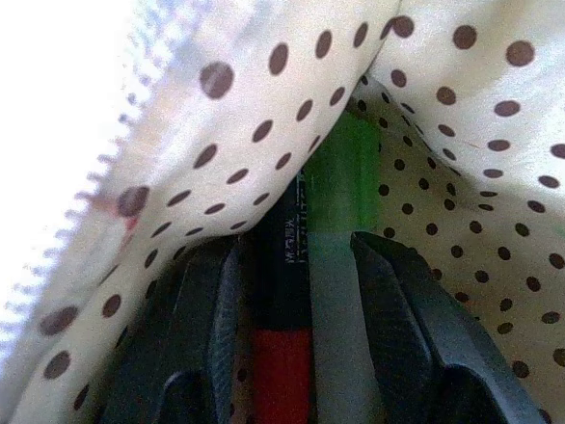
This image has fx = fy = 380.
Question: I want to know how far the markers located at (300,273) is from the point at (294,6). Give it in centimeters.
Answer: That's roughly 6.7 centimeters.

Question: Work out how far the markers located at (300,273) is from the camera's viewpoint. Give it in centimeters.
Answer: Its depth is about 10.4 centimeters.

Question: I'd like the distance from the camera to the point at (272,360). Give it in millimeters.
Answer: Roughly 103 millimeters from the viewpoint.

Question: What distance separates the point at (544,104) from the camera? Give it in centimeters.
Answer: The depth is 7.3 centimeters.

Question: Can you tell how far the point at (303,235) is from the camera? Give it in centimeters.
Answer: About 10.5 centimeters from the camera.

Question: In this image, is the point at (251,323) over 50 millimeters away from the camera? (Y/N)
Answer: Y

